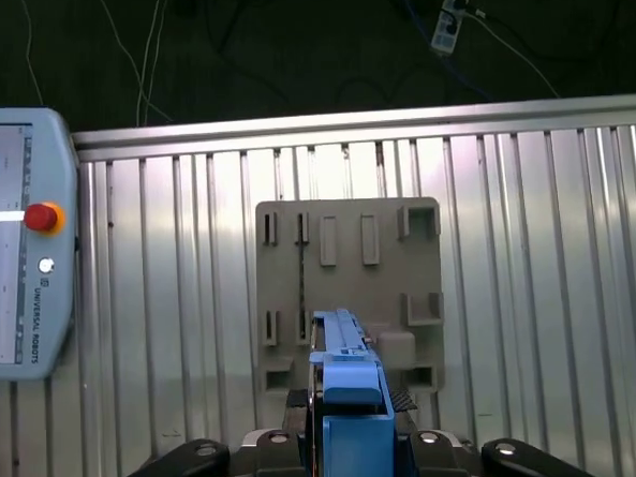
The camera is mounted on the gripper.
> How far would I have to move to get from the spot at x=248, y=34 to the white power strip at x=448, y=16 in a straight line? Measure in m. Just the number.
0.65
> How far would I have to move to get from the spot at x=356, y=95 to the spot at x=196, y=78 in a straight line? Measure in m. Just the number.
0.52
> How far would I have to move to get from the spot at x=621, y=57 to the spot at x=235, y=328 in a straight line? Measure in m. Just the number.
1.56
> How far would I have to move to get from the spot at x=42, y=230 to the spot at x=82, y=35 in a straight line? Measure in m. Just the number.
1.28
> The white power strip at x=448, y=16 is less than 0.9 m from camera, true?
No
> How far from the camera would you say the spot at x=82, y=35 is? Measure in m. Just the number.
1.41
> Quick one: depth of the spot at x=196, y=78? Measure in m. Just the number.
1.39
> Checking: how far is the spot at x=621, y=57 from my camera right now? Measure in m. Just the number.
1.37
